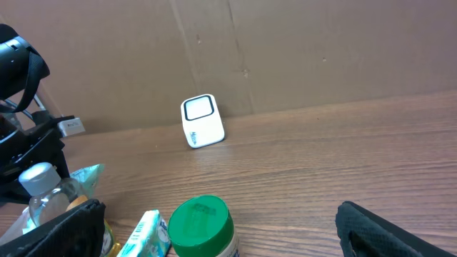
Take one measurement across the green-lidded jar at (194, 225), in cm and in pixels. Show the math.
Real size: about 6.7 cm
Edge pixels: (168, 225), (233, 225)
Apparent size = 233 - 168 = 65 px
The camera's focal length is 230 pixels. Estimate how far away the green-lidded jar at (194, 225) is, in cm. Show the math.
Distance = focal length * real size / apparent size = 230 * 6.7 / 65 = 23.7 cm
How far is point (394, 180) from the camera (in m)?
0.32
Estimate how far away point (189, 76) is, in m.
0.66
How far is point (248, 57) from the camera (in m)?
0.58
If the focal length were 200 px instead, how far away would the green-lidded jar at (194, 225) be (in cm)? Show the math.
Distance = focal length * real size / apparent size = 200 * 6.7 / 65 = 20.6 cm
